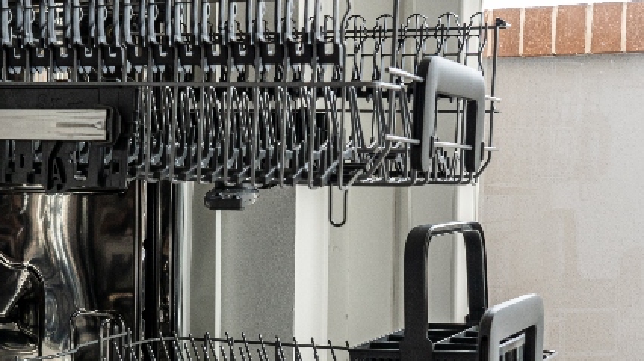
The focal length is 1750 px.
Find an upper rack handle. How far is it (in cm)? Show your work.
Location: (427, 114)
Opposite edges: (448, 59), (467, 169)
Size in the image = √((467 - 448)² + (169 - 59)²) = 112 px
Physical size ≈ 9.7 cm
Distance from the camera = focal length × physical size / size in the image = 1750 × 9.7 / 112 = 151.6 cm
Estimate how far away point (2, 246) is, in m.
1.95
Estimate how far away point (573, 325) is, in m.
2.42
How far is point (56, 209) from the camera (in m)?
1.97
